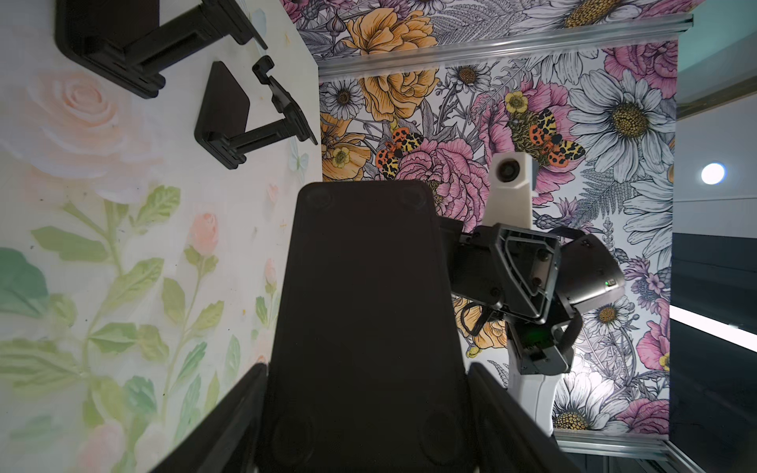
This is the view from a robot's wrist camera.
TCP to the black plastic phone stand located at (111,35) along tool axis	7.7 inches.
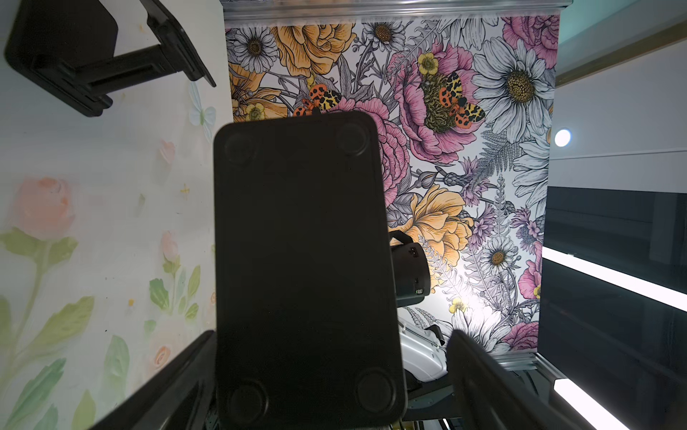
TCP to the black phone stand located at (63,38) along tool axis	7.6 inches.
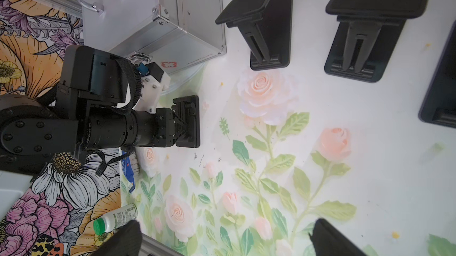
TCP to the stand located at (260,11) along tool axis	6.9 inches.
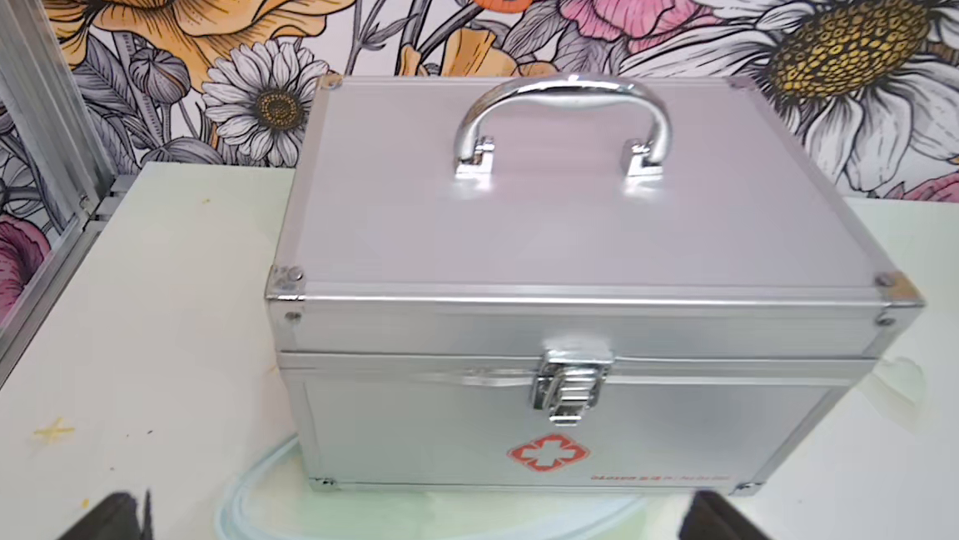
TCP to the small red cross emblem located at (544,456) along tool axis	5.6 inches.
